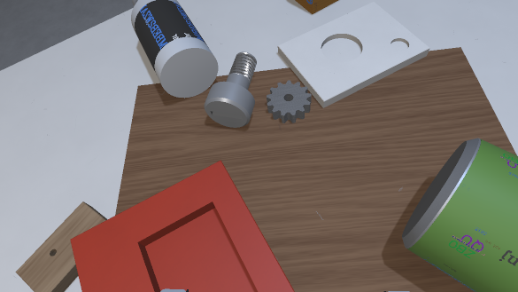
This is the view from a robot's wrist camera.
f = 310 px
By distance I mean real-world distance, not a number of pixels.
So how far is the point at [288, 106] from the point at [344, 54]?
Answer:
8.2 cm
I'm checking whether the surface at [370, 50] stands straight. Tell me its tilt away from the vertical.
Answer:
90°
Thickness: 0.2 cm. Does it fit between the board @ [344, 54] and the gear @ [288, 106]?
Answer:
yes
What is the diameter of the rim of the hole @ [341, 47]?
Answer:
3.7 cm
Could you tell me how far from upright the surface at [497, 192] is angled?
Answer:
81°
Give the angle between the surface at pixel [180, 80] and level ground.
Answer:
90°
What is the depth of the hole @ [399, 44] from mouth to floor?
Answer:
0.3 cm
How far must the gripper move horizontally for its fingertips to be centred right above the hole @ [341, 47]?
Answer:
22.8 cm
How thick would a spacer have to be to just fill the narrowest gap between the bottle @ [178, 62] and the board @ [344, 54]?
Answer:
6.2 cm
